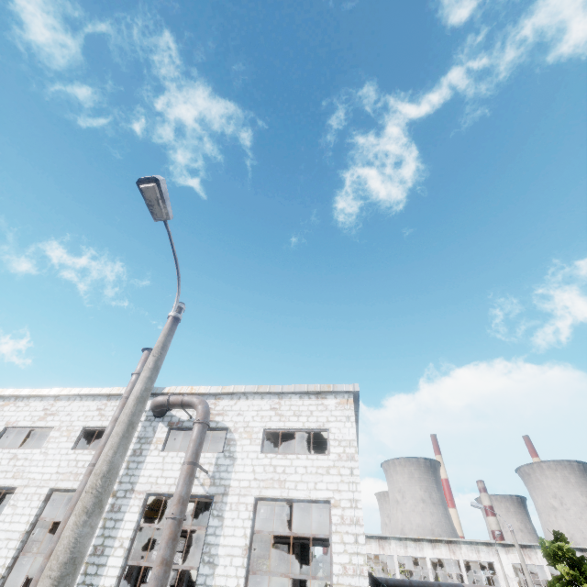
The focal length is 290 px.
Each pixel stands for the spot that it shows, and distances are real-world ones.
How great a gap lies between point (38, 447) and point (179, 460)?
32.3 ft

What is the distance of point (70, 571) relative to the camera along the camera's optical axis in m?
3.48

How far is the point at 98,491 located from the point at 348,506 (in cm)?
942

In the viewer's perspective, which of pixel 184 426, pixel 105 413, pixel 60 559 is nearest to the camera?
pixel 60 559

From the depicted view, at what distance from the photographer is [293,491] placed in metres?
11.1

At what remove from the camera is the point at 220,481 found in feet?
38.4

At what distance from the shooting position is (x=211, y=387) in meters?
14.5

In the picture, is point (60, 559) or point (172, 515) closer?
point (60, 559)

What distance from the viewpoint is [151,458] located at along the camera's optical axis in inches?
502

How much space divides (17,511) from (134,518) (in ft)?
17.3

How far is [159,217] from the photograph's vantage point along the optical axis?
6004 millimetres

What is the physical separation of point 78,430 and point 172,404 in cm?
537

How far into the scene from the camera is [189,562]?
2386 cm

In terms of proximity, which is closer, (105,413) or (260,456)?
(260,456)

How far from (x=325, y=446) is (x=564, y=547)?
25092 mm

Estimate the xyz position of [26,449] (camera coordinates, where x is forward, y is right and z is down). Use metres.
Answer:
(13.87, -12.63, 7.39)

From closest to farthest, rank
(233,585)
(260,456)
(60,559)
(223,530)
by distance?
(60,559) < (233,585) < (223,530) < (260,456)

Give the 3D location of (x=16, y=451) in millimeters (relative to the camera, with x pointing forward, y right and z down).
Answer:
(13875, -13073, 7479)

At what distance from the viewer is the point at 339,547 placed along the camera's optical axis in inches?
386

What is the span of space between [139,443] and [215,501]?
462 cm

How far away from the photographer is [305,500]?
10977mm

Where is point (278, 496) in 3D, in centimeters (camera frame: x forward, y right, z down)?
(1106, -57, 766)

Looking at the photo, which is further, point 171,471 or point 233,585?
point 171,471
